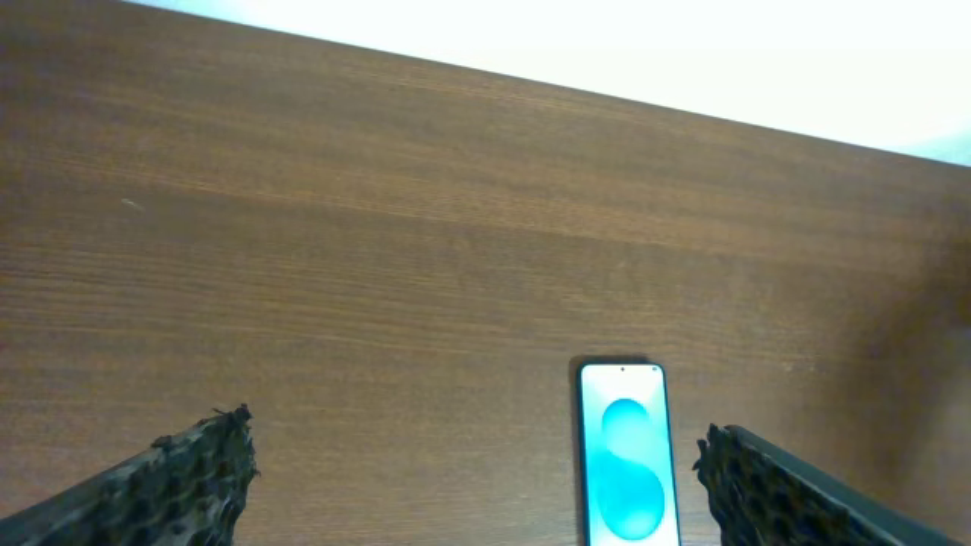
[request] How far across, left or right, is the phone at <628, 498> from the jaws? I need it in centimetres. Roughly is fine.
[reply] 11 centimetres right
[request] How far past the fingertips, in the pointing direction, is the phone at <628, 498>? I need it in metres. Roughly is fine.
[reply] approx. 0.19 metres
